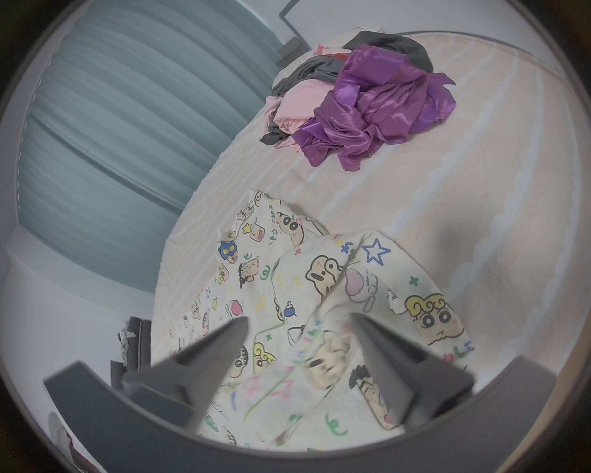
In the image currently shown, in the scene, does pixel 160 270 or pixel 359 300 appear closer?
pixel 359 300

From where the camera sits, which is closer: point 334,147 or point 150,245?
point 334,147

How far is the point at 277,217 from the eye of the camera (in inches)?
8.84

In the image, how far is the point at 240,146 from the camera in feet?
2.262

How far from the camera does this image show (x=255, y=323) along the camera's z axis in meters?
0.194

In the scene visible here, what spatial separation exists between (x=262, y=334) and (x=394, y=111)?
0.318 m

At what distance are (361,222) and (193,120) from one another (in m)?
1.492

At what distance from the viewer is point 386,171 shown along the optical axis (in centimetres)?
16.7

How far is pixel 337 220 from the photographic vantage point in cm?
18.5

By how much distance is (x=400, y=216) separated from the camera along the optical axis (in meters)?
0.140

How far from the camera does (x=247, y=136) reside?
0.693 m

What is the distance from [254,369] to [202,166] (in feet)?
4.977

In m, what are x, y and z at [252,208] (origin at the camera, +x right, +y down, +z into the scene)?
(-0.078, -0.053, 0.286)

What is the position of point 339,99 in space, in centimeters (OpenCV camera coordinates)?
(5.9, -18.3, 16.7)

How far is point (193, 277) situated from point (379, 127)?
21.63 inches

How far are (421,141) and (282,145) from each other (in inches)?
12.20

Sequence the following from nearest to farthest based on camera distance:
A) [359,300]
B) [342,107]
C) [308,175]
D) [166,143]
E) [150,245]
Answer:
[359,300] → [342,107] → [308,175] → [166,143] → [150,245]

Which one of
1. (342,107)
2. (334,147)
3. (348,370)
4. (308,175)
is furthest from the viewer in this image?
(308,175)

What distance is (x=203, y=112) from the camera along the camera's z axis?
953 mm

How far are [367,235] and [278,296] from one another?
121 millimetres

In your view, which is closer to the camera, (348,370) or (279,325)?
(348,370)

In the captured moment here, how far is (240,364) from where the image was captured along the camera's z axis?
0.182 metres

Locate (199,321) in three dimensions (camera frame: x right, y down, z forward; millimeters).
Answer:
(-205, 180, 288)
